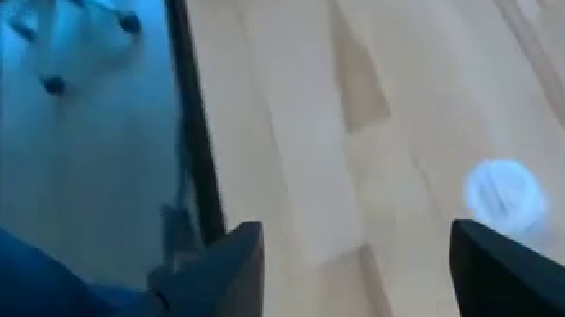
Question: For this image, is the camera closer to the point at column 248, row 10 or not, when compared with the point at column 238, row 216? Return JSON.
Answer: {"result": false}

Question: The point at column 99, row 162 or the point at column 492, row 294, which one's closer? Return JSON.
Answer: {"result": "point at column 492, row 294"}

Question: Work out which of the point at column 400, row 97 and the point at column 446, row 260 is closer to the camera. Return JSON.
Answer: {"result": "point at column 446, row 260"}

